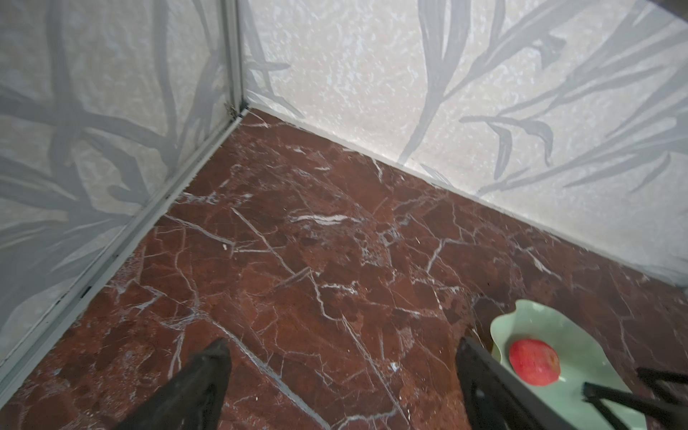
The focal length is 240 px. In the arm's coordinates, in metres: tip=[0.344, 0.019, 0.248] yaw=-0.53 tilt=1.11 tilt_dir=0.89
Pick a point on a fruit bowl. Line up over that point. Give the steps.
Fruit bowl: at (536, 321)
Where the gripper would land: (282, 385)
Gap right in the picture ≈ 0.365 m
Gap up in the picture ≈ 0.072 m
Picture right, in the arm's axes = (cos(yaw), sin(yaw)) = (cos(-0.53), sin(-0.53)) = (0.863, -0.506)
Picture up, in the arm's axes = (-sin(yaw), cos(yaw)) = (0.506, 0.863)
Move = gap right · picture right + gap up · picture up = 0.365 · (0.863, -0.506) + 0.072 · (0.506, 0.863) = (0.351, -0.123) m
New position = tip + move = (0.344, 0.019) + (0.351, -0.123) = (0.695, -0.104) m
Distance to move = √(0.351² + (-0.123)²) = 0.372 m
Lined up before the move (within 0.02 m)? 0.372 ≥ 0.02, so no
